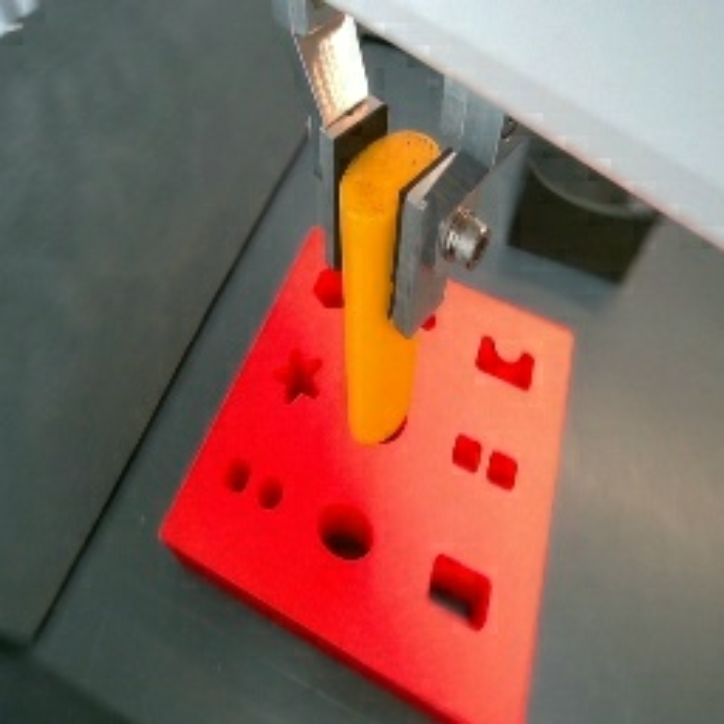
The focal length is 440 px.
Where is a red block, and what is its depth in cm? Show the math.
Location: (417, 558)
Endpoints: (231, 395), (543, 542)
Size in the image = sqrt((543 - 231)^2 + (542 - 395)^2) = 345 px
Actual size ≈ 22.5 cm
Distance from the camera = focal length * actual size / size in the image = 440 * 22.5 / 345 = 28.7 cm
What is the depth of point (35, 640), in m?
0.30
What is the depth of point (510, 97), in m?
0.07
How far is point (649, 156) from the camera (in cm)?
6.2
